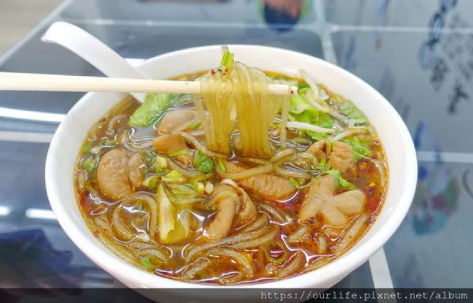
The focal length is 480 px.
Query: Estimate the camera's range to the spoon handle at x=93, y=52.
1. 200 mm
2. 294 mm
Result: 2.
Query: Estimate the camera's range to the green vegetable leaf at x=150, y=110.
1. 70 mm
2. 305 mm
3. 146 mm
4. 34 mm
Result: 2.
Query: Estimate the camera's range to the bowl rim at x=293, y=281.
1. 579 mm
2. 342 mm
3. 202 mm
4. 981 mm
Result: 3.
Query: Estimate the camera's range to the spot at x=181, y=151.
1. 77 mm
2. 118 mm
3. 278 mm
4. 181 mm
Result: 3.
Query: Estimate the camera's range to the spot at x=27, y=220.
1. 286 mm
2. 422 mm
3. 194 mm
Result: 1.
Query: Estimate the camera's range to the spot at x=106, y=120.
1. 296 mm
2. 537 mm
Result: 1.
